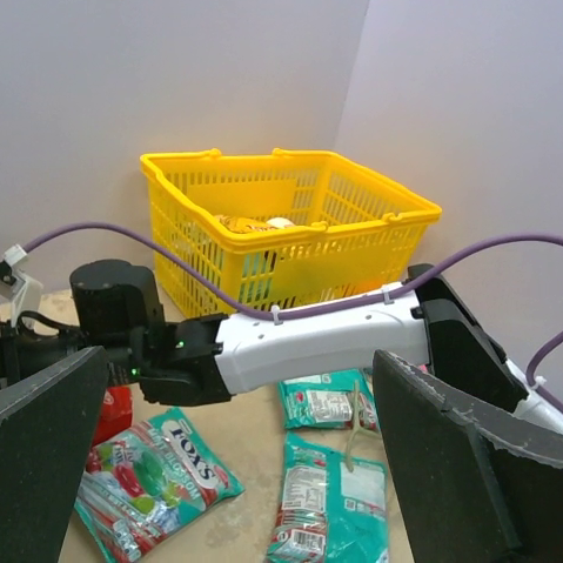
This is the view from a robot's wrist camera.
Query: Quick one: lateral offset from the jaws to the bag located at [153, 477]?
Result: 0.111 metres to the left
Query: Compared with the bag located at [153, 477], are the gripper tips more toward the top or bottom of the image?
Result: top
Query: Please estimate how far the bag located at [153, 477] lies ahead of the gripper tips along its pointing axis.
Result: 0.094 metres
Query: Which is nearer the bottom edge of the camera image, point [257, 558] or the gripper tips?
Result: point [257, 558]
